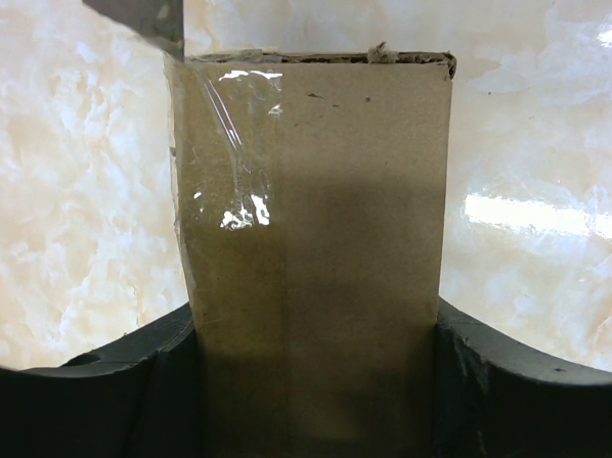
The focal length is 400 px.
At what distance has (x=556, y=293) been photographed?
17.8cm

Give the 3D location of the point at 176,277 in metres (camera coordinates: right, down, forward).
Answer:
(-0.073, 0.028, 0.228)

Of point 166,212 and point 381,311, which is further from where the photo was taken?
point 166,212

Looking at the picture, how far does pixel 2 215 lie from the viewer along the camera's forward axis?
0.251 meters

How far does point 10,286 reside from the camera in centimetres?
26.1

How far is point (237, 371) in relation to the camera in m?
0.094

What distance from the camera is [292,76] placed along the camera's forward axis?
0.082 meters

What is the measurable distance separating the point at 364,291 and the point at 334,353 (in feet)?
0.054

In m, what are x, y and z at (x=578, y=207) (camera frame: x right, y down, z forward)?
(0.119, -0.010, 0.170)

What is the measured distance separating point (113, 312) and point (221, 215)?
0.193m

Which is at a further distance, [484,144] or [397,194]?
[484,144]

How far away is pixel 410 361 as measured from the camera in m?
0.094

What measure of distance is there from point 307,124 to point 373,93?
15 mm

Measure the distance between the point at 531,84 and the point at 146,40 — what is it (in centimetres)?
18.5

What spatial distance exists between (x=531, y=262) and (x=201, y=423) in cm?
15.6

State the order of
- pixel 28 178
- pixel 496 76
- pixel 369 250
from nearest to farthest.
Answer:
pixel 369 250 < pixel 496 76 < pixel 28 178

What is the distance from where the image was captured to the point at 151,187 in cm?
22.1

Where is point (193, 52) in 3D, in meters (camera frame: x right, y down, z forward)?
(-0.056, -0.088, 0.201)

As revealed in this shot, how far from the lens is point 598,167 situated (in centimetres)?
16.5

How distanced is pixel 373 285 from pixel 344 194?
22 mm

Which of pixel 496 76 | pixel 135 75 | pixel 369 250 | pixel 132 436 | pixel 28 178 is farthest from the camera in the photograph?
pixel 28 178

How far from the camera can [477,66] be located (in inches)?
6.71

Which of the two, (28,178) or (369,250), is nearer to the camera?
(369,250)
